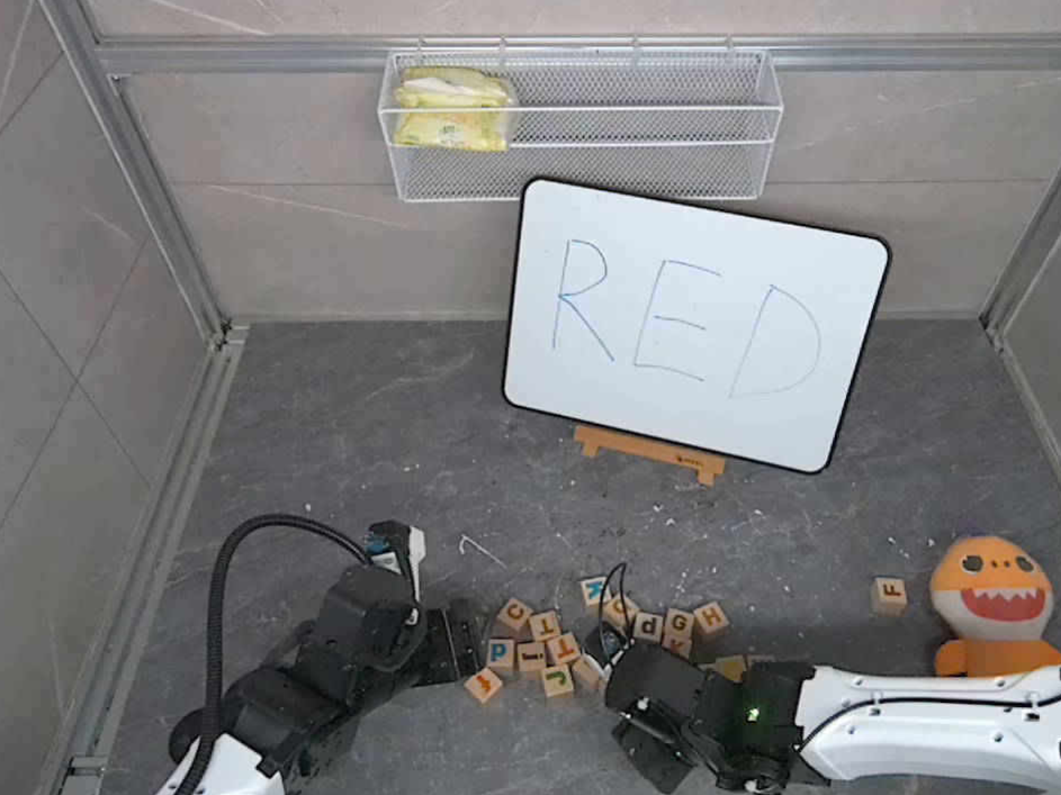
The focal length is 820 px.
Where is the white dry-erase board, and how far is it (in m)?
(639, 315), 0.981 m
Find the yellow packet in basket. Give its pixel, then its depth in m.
(453, 110), 0.888 m
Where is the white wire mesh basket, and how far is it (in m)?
(470, 123), 0.888 m
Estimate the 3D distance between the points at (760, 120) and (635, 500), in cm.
47.5
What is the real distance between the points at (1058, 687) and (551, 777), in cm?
51.2
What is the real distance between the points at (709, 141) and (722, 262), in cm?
13.3
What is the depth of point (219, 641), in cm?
59.0
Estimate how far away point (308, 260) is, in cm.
118.8
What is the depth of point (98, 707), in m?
0.89
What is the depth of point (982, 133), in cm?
104.1
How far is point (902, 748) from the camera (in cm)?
51.9
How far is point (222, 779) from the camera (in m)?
0.53
